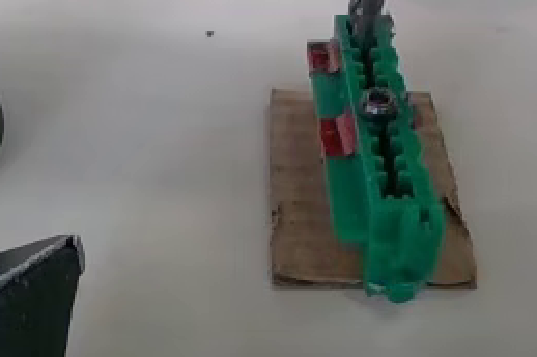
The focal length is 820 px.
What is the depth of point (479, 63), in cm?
15.2
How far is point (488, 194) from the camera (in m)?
0.126
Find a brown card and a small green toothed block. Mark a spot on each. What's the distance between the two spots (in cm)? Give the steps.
Brown card: at (307, 254), depth: about 11.4 cm
Small green toothed block: at (386, 208), depth: about 10.1 cm
Difference across the image: about 1.1 cm
Depth difference = 11.4 - 10.1 = 1.3 cm
Total distance = sqrt(difference across the image^2 + depth difference^2) = sqrt(1.1^2 + 1.3^2) = 1.7 cm
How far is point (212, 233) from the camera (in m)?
0.119
